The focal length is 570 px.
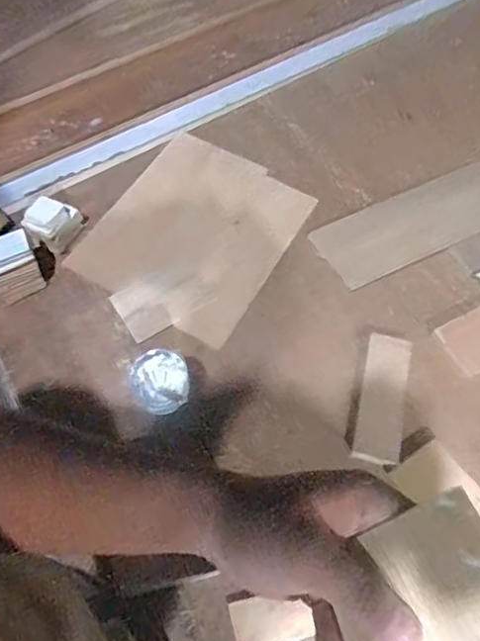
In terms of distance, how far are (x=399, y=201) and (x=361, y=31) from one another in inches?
14.02

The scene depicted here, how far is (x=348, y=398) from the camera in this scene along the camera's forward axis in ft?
2.32

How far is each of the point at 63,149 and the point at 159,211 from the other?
0.738 feet

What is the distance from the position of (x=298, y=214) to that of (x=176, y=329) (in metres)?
0.25

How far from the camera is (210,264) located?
77.3 centimetres

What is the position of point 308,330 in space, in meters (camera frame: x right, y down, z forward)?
(0.088, 0.012, 0.743)

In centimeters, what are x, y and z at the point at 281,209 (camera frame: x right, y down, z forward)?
(6.0, -16.4, 82.4)

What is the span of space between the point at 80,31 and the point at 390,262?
0.71 metres

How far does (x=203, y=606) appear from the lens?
23.49 inches

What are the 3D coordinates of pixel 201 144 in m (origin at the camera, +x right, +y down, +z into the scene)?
(-0.061, -0.276, 0.872)

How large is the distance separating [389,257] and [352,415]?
230 mm

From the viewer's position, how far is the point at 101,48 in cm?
101.4

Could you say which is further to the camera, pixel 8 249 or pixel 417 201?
pixel 417 201

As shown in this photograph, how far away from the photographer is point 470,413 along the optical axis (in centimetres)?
70.1

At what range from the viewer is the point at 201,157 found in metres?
0.85

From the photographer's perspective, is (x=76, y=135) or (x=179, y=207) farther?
(x=76, y=135)

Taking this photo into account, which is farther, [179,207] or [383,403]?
[179,207]

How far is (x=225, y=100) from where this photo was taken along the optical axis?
910 mm

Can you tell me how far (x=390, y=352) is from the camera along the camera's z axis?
28.35 inches

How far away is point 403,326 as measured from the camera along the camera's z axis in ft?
2.42

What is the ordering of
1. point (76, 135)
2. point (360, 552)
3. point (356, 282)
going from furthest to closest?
point (76, 135) → point (356, 282) → point (360, 552)

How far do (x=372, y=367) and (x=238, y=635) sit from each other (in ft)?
1.08

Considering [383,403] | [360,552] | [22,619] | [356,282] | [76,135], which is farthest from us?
[76,135]
